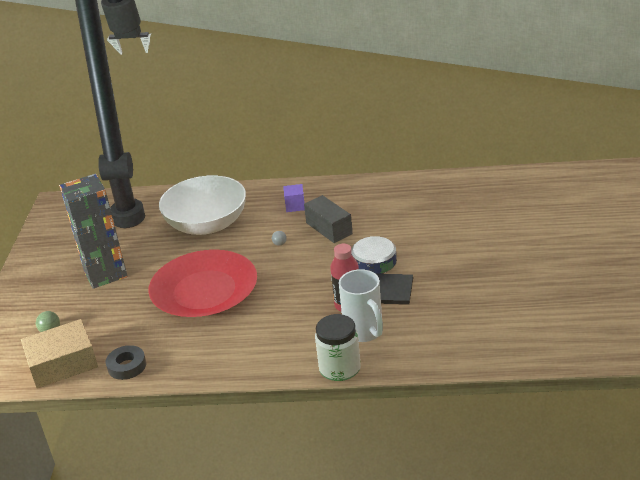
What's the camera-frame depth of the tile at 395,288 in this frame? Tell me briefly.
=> 1.83 m from the camera.
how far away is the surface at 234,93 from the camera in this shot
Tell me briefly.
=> That's 4.55 m.
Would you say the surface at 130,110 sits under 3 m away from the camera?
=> nope
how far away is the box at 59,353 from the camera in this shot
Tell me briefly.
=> Depth: 1.70 m.
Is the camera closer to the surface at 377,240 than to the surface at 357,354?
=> nope
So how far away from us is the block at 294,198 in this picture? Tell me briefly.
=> It's roughly 2.07 m from the lens.
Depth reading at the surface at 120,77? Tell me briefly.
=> 4.80 m.
